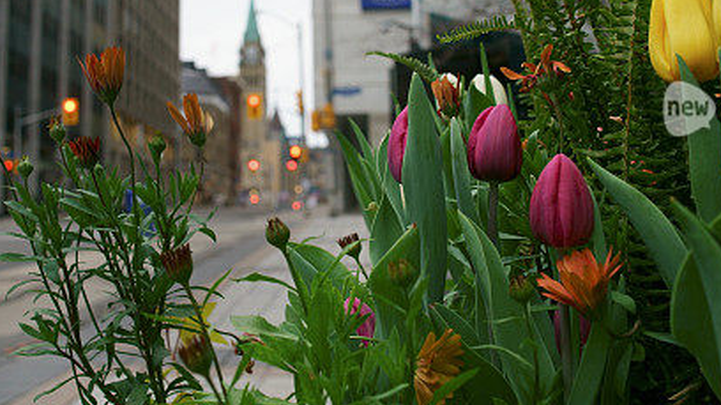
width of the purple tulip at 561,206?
3.4 centimeters
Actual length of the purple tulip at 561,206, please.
5.1 centimeters
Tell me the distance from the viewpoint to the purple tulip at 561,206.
54.8 centimeters
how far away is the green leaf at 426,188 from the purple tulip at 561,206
9.9 centimeters
